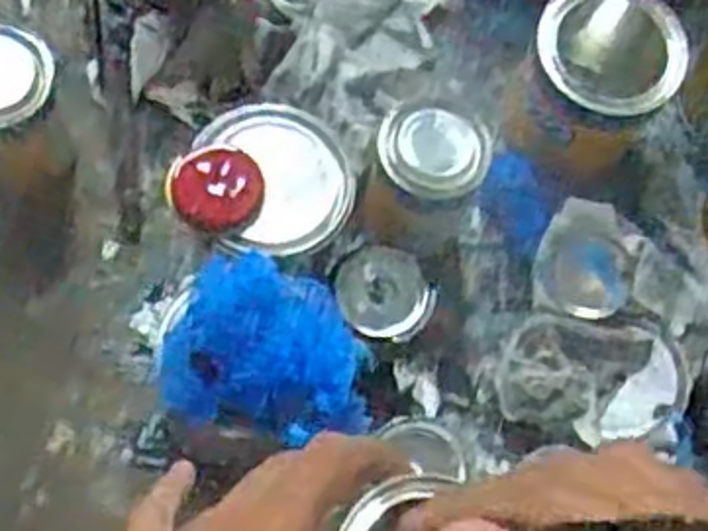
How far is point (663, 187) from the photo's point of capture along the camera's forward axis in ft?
2.90

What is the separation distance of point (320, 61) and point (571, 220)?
0.698 feet

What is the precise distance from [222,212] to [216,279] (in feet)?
0.23

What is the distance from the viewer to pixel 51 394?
797 mm

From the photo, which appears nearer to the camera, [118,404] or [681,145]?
[118,404]

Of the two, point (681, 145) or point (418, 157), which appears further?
point (681, 145)

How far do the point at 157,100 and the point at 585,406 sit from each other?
1.274ft

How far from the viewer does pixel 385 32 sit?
0.91 m

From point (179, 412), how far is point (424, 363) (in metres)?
0.20

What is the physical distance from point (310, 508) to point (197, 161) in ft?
1.19

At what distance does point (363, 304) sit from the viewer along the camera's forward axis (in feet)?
2.51

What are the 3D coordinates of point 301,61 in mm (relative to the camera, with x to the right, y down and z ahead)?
(-38, -145, 818)

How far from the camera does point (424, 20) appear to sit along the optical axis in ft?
3.00

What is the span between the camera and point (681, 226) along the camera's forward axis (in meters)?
0.86

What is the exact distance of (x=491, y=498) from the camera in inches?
13.19

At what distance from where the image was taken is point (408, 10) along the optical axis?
91.1 cm

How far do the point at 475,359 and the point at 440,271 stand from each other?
2.81 inches

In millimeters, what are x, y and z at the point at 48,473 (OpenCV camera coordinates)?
(-205, 139, 779)

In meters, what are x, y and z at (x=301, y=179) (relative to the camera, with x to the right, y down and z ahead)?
(-0.038, -0.063, 0.836)

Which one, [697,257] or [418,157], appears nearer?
[418,157]

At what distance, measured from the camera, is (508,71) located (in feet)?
3.00
